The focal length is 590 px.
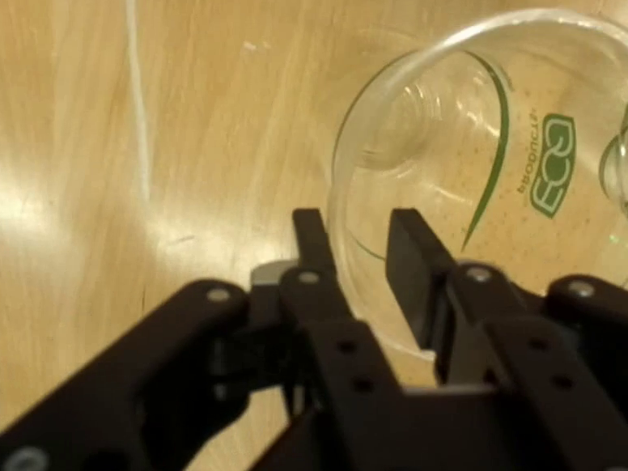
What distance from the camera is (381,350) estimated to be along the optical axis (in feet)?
0.318

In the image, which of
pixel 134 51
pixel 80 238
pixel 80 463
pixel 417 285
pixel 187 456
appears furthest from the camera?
pixel 80 238

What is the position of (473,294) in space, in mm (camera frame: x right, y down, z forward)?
(33, 12, 126)

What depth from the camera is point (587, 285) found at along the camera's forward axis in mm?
128

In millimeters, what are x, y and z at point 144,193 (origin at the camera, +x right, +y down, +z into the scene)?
(-76, -19, 261)

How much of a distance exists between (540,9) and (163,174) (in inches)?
6.59

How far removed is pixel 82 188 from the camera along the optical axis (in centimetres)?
25.8

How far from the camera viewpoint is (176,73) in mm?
240

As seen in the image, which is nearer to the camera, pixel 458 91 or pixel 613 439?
pixel 613 439

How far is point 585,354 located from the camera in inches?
4.81

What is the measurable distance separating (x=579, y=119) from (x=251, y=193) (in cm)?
14.3

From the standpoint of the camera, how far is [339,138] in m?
0.253

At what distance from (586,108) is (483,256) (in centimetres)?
7.7

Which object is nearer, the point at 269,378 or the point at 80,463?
the point at 80,463

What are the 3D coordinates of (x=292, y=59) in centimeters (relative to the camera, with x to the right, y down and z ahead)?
(-0.9, -7.2, 24.2)

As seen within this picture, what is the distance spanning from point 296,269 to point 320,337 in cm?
3.2

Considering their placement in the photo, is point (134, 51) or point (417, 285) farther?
point (134, 51)

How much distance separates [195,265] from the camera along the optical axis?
27.9cm

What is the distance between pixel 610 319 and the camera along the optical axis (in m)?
0.118

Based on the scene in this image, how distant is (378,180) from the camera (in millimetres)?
266

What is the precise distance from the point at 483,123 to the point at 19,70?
0.641 feet

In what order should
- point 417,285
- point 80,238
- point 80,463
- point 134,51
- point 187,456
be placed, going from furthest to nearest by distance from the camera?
1. point 80,238
2. point 134,51
3. point 417,285
4. point 187,456
5. point 80,463

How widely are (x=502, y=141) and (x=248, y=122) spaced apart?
0.110m
